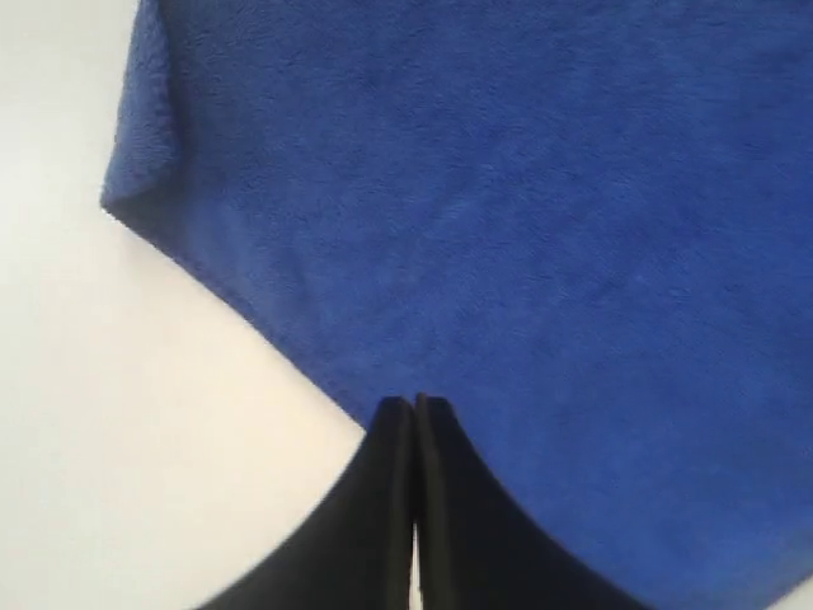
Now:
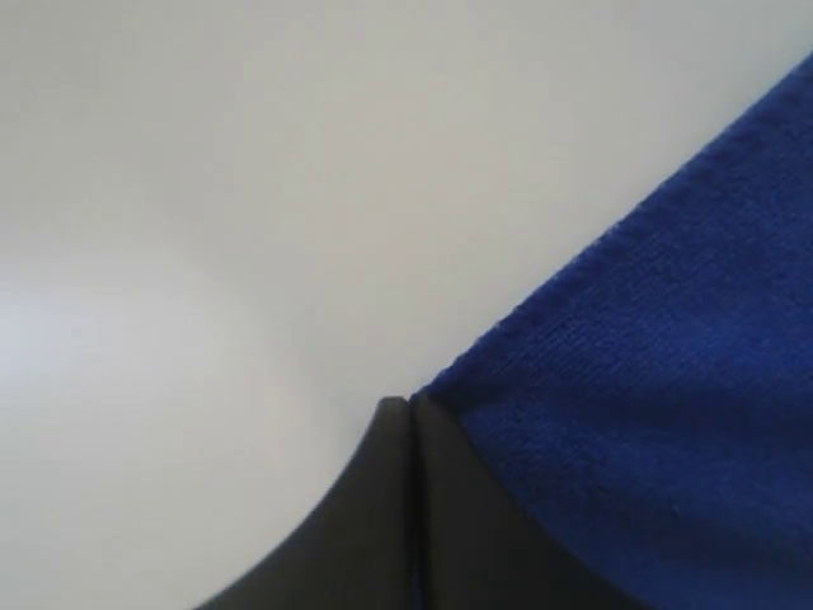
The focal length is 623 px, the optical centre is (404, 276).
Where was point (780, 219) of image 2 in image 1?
out of view
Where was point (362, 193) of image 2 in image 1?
out of view
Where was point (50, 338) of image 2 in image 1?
out of view
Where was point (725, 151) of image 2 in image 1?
out of view
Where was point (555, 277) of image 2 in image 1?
out of view
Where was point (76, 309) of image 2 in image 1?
out of view
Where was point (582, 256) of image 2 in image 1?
out of view
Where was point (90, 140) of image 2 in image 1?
out of view
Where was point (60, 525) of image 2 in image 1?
out of view
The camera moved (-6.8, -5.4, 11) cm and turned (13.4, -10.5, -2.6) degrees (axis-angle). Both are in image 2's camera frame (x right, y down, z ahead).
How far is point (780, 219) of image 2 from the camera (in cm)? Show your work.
Same point in image 1: out of view, so can't triangulate
Depth ≈ 11.8 cm
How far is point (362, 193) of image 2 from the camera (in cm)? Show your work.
Same point in image 1: out of view, so can't triangulate
Depth ≈ 14.5 cm
